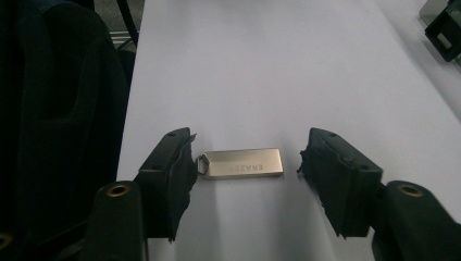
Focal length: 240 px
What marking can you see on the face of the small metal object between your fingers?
Engraved lettering
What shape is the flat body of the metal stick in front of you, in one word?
Rectangular
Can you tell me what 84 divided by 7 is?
84 divided by 7 is 12.
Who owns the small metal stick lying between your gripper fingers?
I can't tell from the photo who owns it.
